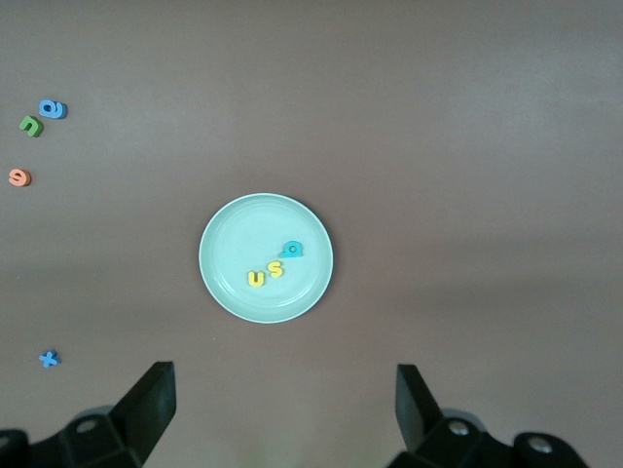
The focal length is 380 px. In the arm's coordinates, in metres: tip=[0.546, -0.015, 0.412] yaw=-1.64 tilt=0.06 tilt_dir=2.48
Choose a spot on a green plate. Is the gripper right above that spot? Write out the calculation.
Green plate: pixel (229, 244)
Where the gripper would land: (312, 231)
Offset right in the image ≈ -0.127 m
Offset up in the image ≈ -0.019 m
Image right, in the arm's axes = (cos(yaw), sin(yaw)) = (cos(-1.64), sin(-1.64)) = (-0.069, -0.998)
Image up, in the arm's axes = (-sin(yaw), cos(yaw)) = (0.998, -0.069)
Move = offset right × image right + offset up × image up = -0.127 × (-0.069, -0.998) + (-0.019) × (0.998, -0.069) = (-0.010, 0.128) m
Goal = tip + move = (0.546, -0.015) + (-0.010, 0.128) = (0.536, 0.113) m
Length of the move = √((-0.010)² + 0.128²) = 0.128 m
Lined up (within 0.02 m)? 0.128 ≥ 0.02, so no
